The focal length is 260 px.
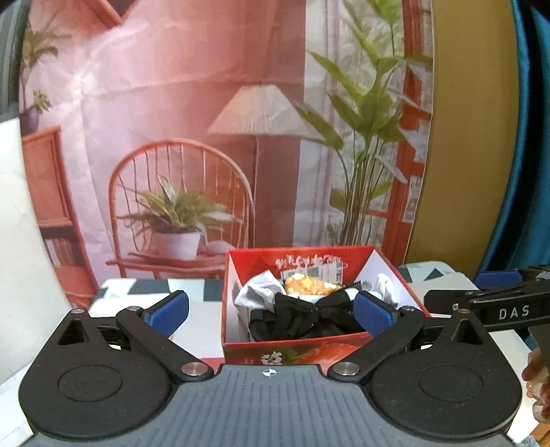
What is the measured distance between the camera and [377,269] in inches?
19.03

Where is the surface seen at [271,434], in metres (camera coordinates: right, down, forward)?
(0.000, 0.040, 0.039)

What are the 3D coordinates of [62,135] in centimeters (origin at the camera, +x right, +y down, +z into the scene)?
(-57.7, -27.0, 49.8)

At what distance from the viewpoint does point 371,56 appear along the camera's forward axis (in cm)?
50.5

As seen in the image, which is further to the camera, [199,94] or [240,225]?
[240,225]

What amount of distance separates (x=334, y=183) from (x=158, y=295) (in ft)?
1.732

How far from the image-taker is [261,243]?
0.733 m

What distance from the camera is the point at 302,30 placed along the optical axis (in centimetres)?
46.8

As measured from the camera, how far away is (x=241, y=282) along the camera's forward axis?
516 millimetres

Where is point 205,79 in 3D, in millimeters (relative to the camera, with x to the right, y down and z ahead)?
(-152, -357, 508)

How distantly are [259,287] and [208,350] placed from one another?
164 millimetres

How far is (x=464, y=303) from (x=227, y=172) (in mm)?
579

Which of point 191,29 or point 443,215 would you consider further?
point 443,215

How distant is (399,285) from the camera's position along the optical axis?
408mm

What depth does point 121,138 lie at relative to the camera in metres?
0.541

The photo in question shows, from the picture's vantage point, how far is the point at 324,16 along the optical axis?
450 millimetres

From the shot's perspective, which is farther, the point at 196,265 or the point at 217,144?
the point at 196,265

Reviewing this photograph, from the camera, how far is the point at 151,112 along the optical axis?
52.6cm

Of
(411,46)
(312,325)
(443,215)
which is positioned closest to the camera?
(312,325)

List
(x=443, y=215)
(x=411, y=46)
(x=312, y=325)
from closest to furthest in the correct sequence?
(x=312, y=325) < (x=411, y=46) < (x=443, y=215)

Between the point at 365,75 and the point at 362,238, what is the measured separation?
1.553ft

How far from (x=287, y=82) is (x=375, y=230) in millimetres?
491

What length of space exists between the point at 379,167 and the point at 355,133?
0.120 m
